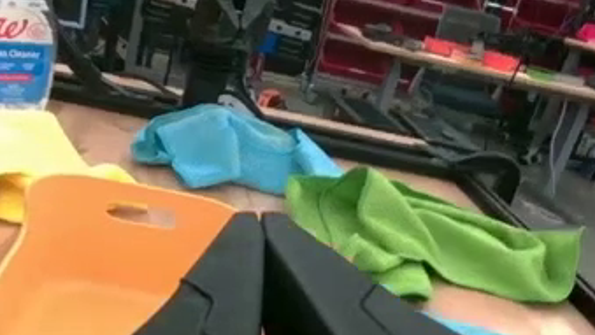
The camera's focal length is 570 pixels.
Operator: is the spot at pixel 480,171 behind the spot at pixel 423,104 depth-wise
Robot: No.
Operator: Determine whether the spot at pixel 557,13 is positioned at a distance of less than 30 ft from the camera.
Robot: Yes.
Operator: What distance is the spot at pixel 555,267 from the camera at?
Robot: 1.8 ft.
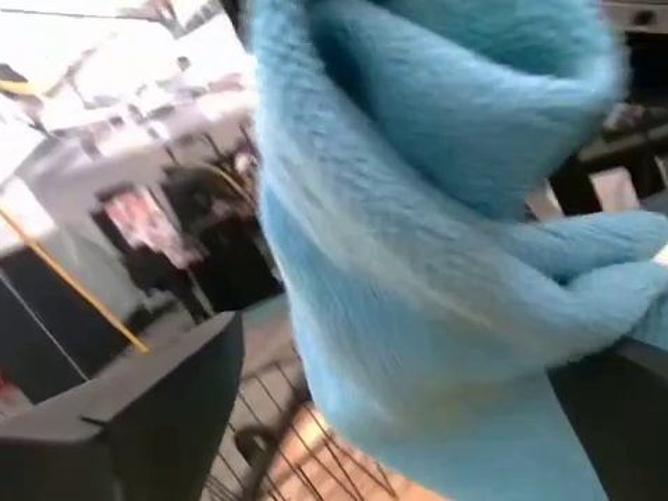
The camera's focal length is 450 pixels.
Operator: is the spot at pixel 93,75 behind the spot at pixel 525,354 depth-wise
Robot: Yes.
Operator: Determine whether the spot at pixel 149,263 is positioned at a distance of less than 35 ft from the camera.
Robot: Yes.
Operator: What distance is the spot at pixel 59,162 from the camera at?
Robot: 14.1 ft.
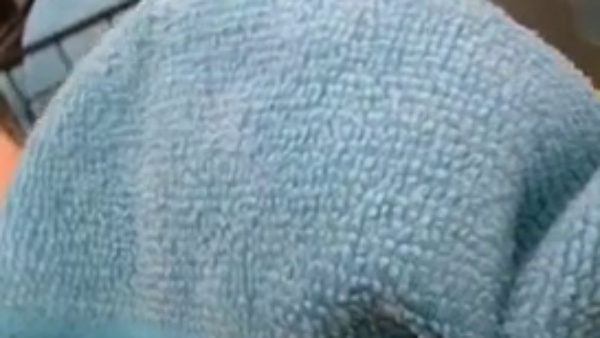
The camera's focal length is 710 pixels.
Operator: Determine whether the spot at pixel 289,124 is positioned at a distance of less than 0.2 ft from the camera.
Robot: No.
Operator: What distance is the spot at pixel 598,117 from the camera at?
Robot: 0.3 ft.
